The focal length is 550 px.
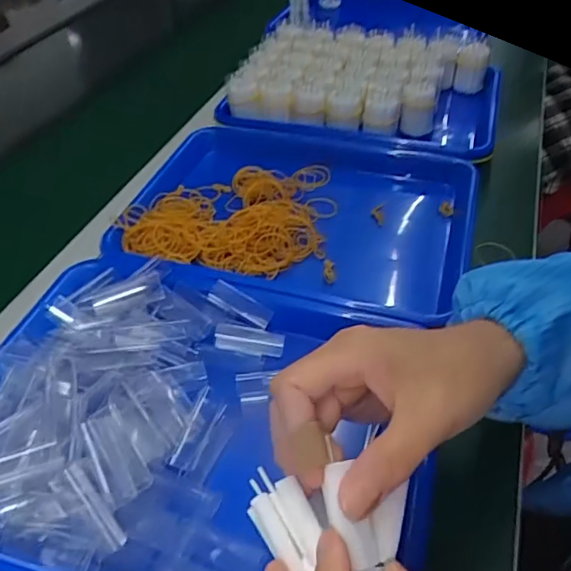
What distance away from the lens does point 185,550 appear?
0.33 metres

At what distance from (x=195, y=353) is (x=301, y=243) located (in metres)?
0.17

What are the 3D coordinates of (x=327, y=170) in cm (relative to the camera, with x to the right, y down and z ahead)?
(4.6, -12.8, 61.6)

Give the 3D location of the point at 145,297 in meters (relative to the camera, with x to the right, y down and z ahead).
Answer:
(-0.110, 0.009, 0.435)

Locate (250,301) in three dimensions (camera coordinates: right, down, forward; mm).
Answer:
(-29, 13, 451)

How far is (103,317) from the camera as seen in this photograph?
419mm

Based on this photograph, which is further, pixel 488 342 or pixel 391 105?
pixel 391 105

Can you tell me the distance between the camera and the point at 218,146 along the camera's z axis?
25.72 inches

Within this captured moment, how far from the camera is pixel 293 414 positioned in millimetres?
256

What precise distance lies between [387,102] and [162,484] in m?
0.46

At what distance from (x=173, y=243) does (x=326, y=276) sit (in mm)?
144

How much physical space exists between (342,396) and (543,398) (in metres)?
0.12

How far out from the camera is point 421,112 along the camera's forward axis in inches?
25.54

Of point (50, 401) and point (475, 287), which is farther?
point (50, 401)

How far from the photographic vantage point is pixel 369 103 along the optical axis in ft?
2.01

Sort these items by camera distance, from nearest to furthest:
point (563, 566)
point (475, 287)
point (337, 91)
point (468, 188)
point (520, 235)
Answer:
point (475, 287) → point (563, 566) → point (468, 188) → point (337, 91) → point (520, 235)

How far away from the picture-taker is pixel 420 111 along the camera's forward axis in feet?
2.12

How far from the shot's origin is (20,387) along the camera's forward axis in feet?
1.24

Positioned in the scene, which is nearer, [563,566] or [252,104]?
[563,566]

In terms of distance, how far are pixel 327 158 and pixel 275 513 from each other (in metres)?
0.45

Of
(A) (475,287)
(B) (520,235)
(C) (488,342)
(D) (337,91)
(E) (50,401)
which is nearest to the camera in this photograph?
(C) (488,342)

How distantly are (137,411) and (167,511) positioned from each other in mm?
67

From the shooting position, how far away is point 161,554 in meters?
0.32
